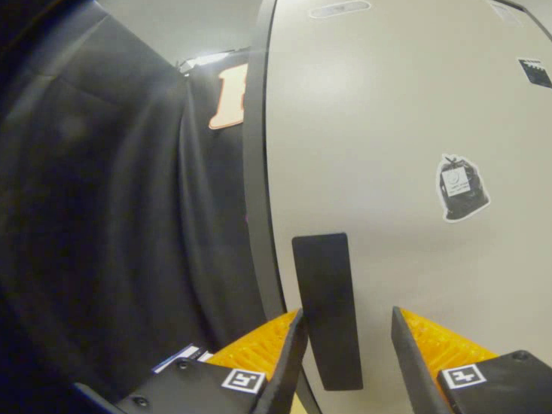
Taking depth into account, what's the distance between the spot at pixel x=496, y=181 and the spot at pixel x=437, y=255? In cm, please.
7.4
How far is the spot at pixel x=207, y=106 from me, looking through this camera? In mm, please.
874
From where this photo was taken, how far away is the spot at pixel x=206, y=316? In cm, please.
79.9
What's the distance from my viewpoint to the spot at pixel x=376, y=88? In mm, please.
137
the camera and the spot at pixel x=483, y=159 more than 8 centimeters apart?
yes
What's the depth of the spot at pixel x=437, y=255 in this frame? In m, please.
0.125
